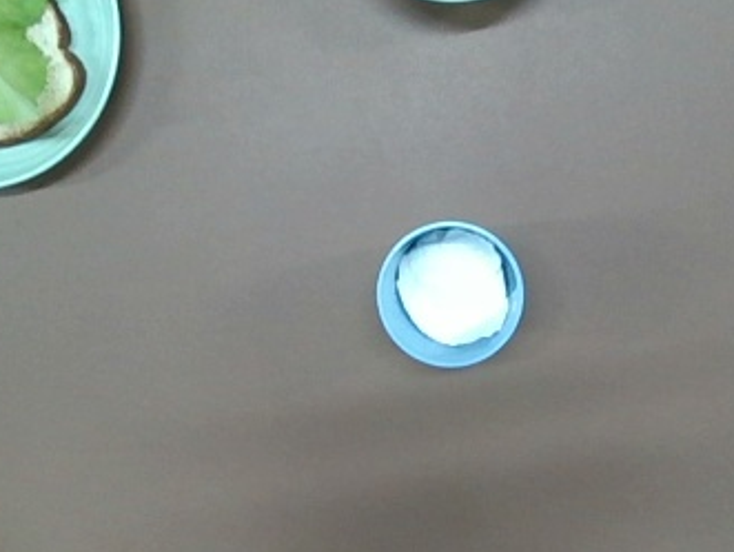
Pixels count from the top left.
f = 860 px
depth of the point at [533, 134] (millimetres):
547
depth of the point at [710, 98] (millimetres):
534
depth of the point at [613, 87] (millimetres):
539
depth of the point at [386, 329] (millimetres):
553
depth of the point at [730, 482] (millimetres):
555
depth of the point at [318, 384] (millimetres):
577
